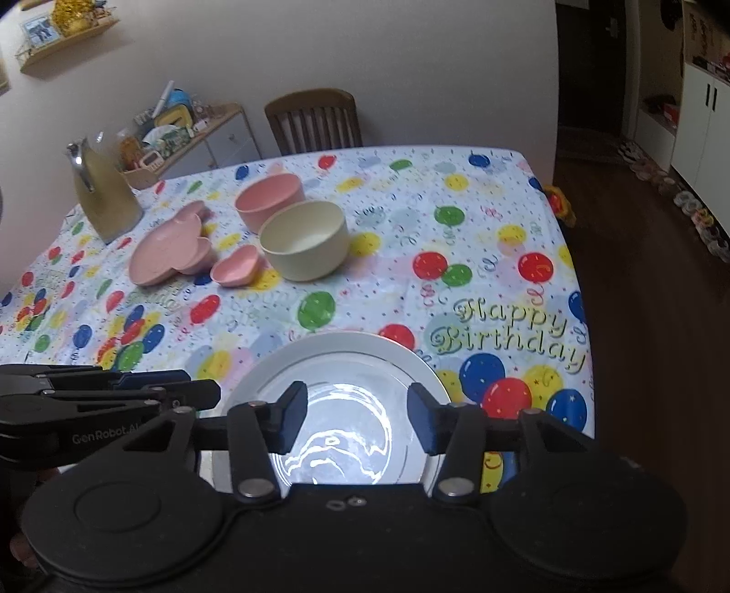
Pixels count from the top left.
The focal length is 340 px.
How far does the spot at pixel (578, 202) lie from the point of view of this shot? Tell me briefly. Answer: The spot at pixel (578, 202) sits about 153.0 cm away.
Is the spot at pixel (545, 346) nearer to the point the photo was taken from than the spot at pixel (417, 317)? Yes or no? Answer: yes
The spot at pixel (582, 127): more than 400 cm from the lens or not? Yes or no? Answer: no
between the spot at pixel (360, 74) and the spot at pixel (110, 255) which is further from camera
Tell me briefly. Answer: The more distant is the spot at pixel (360, 74).
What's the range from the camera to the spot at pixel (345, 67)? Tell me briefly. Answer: Close to 103.6 cm.
